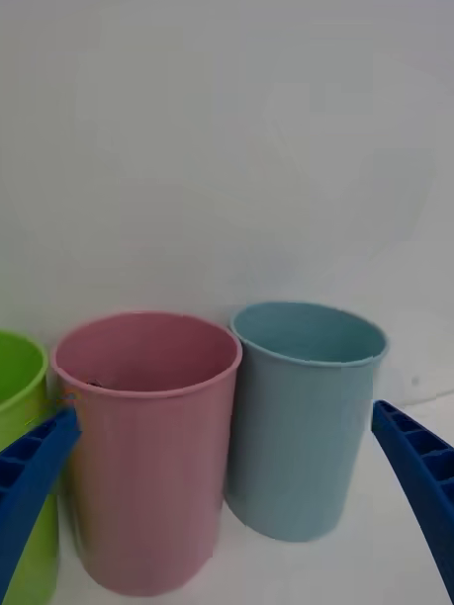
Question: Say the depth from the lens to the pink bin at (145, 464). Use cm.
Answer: 29.6 cm

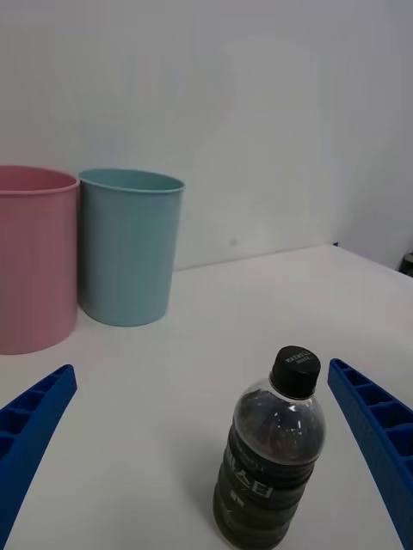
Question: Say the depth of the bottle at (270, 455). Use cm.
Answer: 22.7 cm

